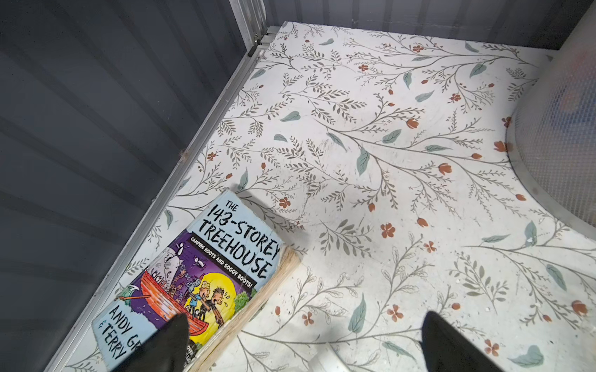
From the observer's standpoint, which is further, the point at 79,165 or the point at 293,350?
the point at 79,165

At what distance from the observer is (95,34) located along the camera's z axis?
0.279 metres

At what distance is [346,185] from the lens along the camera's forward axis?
300 mm

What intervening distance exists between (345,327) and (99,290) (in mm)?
356

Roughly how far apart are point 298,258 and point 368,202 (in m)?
0.106

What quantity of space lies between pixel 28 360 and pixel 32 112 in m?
0.281

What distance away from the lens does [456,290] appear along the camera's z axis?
0.751 feet

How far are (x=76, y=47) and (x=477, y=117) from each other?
1.589 ft

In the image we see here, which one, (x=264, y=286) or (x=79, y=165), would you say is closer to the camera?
(x=264, y=286)

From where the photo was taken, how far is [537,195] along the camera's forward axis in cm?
24.8

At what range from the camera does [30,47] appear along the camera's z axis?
23.3 cm

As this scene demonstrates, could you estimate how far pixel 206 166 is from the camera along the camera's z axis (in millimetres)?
351

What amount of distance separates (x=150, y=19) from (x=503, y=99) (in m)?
0.490

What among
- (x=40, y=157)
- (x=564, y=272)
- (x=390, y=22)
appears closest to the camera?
(x=564, y=272)

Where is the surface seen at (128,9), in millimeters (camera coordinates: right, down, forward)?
(-210, -205, 303)

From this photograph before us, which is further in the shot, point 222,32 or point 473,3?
point 222,32

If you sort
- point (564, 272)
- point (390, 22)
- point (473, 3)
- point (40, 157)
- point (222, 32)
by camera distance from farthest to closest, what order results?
point (222, 32)
point (390, 22)
point (473, 3)
point (40, 157)
point (564, 272)

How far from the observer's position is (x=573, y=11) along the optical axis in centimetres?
32.3

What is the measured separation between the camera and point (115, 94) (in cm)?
31.1

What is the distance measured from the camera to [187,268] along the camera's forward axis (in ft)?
0.856

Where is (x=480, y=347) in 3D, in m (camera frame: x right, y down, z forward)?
(0.165, 0.137, 0.206)

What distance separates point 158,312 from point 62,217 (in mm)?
169

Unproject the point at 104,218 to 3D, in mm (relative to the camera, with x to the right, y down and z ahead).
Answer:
(-269, 43, 334)
